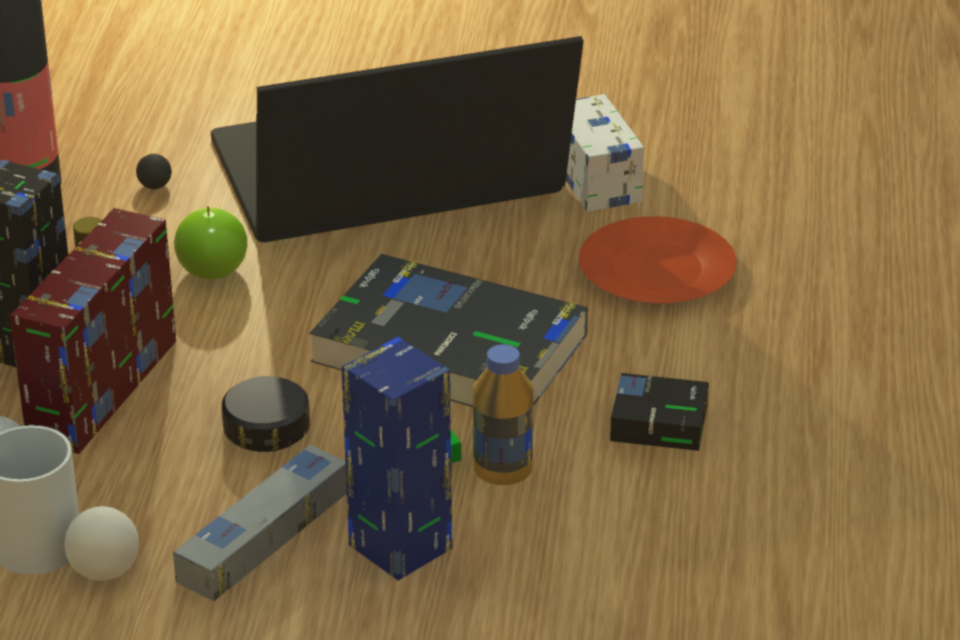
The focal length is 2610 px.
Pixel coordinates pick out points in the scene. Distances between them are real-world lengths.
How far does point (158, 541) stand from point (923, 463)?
2.400ft

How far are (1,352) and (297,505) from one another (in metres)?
0.415

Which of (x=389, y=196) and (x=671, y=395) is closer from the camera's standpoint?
(x=671, y=395)

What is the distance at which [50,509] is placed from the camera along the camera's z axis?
2341mm

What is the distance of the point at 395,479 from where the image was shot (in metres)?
2.298

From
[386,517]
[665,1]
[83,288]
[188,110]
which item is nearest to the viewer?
[386,517]

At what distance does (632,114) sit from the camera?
304.9 cm

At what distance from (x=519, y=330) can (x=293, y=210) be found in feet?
1.062

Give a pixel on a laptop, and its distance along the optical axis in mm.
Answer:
[404, 140], 2774 mm

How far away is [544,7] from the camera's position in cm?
326.7

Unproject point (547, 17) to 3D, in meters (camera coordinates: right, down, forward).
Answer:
(0.084, -0.376, 3.245)

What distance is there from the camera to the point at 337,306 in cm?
266.3

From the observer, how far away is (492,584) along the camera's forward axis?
2.361 metres

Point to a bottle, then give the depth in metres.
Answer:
(503,419), 2.434 metres

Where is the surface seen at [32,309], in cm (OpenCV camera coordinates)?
(-42.2, -1.0, 246.0)

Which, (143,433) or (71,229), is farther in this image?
(71,229)

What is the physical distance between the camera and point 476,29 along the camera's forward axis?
10.565ft

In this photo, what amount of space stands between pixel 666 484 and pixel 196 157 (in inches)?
30.76

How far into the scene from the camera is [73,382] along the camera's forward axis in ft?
8.123
